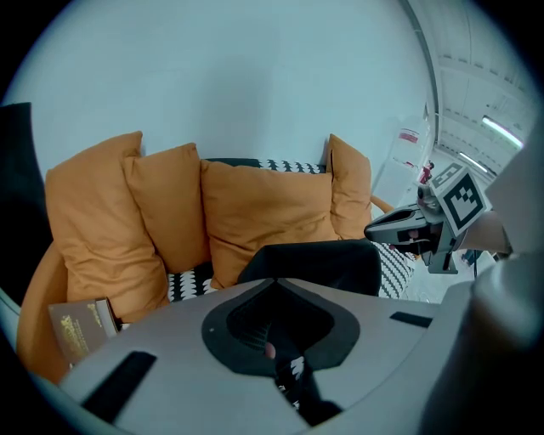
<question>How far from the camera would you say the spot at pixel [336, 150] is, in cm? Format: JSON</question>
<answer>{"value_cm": 52.6}</answer>
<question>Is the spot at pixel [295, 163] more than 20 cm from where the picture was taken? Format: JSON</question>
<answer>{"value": true}</answer>
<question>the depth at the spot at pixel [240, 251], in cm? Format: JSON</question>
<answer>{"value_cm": 32.8}</answer>
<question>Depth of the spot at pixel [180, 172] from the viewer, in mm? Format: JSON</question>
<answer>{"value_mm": 254}</answer>
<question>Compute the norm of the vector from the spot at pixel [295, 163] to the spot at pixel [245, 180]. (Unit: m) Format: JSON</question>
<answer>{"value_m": 0.293}</answer>
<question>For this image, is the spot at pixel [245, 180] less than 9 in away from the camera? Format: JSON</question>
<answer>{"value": false}</answer>
